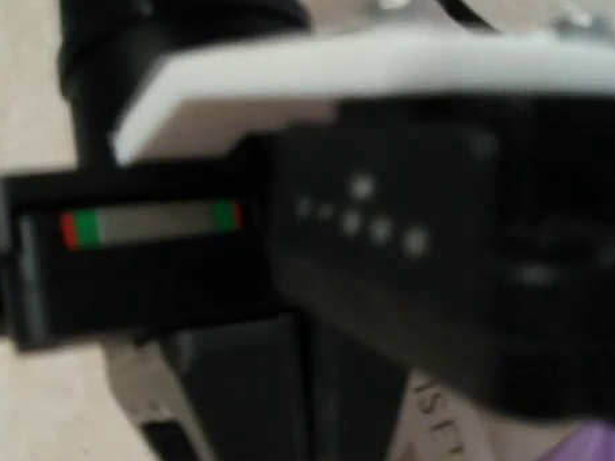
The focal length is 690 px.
hey which is further back, the spot at pixel [139, 81] or the spot at pixel [68, 281]
Return JSON.

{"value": "spot at pixel [139, 81]"}

Roughly how far is the spot at pixel [27, 79] from the spot at pixel [456, 333] in the actual scene? Use centimeters. Return JSON.

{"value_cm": 31.0}

how far between the spot at pixel [22, 116] and the spot at pixel [68, 281]
Use centimeters. Return JSON.

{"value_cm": 22.7}

